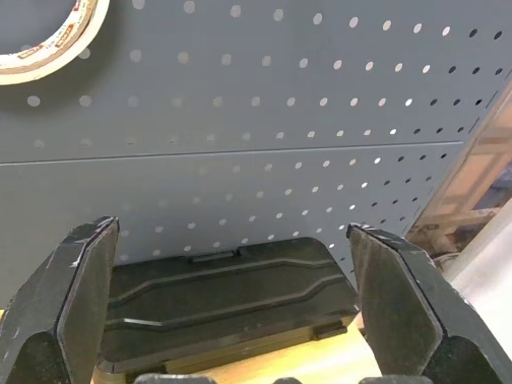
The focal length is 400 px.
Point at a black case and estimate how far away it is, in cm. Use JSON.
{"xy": [183, 314], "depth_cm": 26.0}
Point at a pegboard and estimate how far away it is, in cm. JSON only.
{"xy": [221, 79], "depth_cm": 22.1}
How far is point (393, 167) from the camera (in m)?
0.318
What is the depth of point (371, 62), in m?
0.248
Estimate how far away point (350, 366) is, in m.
0.288
